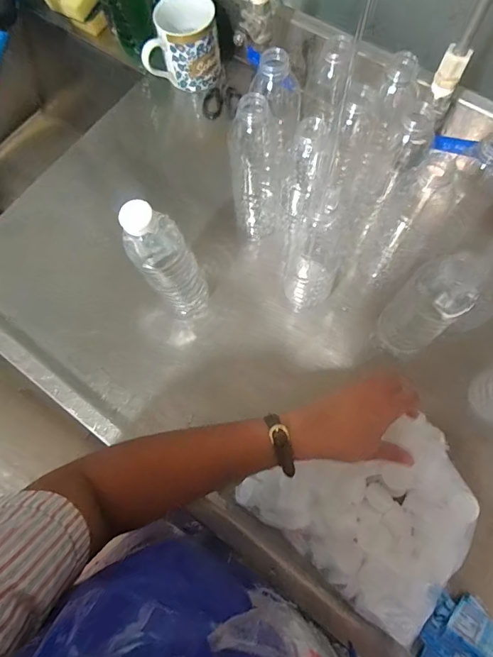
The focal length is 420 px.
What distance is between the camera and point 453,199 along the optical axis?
447mm

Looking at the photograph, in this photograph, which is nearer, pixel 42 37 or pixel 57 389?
pixel 57 389

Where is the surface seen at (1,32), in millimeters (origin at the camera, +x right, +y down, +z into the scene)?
(-480, -580, 816)

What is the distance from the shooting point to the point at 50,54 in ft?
3.162

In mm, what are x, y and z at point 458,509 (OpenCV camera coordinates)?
(223, 190, 438)

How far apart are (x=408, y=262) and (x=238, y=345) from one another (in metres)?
0.235

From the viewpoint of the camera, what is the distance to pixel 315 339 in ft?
1.789

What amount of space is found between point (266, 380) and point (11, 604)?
0.352 m

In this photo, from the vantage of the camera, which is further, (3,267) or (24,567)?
(3,267)

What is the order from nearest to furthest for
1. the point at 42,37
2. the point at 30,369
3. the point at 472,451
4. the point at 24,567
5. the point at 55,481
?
1. the point at 24,567
2. the point at 55,481
3. the point at 472,451
4. the point at 30,369
5. the point at 42,37

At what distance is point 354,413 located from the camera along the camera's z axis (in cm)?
40.4

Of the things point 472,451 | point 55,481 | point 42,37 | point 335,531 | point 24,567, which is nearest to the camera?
point 24,567

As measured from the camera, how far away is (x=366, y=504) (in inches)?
17.96

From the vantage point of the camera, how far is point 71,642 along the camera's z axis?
0.209m

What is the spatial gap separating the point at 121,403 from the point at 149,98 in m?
0.619

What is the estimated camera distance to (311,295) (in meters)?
0.539

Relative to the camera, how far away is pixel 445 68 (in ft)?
1.413

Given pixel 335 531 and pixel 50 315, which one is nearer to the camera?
pixel 335 531

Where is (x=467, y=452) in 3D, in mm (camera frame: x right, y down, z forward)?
(264, 148, 496)

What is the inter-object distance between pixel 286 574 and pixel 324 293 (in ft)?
1.092

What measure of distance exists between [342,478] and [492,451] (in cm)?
18.2

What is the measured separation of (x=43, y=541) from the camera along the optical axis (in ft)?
0.914

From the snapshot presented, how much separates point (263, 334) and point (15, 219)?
396 mm
